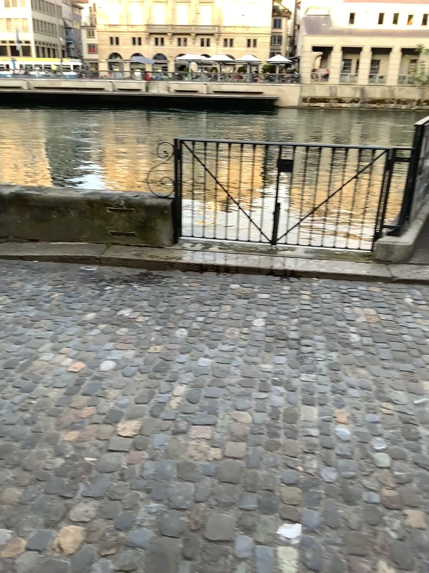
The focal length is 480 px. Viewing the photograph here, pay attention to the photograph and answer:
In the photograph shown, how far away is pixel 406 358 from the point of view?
9.63ft

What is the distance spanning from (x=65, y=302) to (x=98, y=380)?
1.22 m

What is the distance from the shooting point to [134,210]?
4.77m

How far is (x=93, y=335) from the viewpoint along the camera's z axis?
3.18m

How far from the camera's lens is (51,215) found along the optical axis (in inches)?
192

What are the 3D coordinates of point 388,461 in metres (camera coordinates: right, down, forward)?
(0.76, 0.77, 2.08)

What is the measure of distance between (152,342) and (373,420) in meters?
1.44

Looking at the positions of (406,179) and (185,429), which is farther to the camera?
(406,179)

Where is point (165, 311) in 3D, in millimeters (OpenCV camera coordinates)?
(-376, 197, 3582)

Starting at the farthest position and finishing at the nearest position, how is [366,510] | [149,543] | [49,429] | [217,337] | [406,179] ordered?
[406,179] > [217,337] > [49,429] > [366,510] > [149,543]

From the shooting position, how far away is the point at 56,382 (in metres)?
2.63

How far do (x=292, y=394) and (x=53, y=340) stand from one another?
5.19ft

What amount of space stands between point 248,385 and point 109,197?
9.33 feet

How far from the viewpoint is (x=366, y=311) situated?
3.59 meters

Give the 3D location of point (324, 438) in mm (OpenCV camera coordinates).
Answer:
(505, 714, 2217)

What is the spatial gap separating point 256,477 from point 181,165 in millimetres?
3475

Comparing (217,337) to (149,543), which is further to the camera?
(217,337)

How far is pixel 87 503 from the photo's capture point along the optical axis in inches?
72.0

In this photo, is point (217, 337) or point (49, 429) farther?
point (217, 337)

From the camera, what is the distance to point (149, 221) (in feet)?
15.6

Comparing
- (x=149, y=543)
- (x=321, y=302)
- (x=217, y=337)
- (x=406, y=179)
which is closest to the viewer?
(x=149, y=543)

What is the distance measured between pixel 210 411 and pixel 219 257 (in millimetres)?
2384

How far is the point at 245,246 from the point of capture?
4793 millimetres
